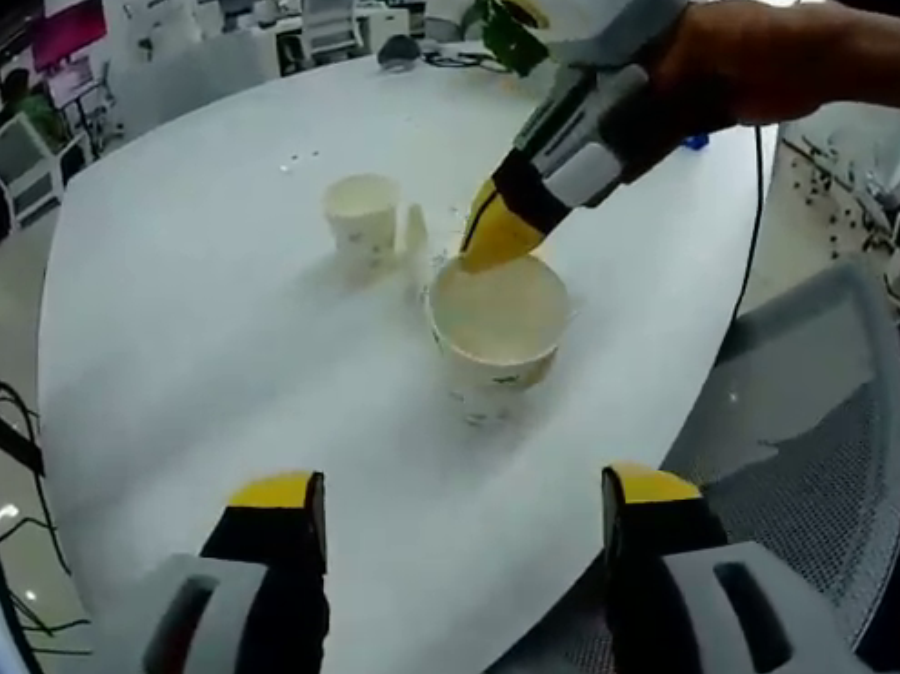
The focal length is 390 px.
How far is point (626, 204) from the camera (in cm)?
48.9
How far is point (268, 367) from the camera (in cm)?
29.2
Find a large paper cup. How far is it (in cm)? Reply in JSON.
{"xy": [360, 204], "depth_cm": 31.4}
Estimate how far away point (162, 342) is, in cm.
29.6
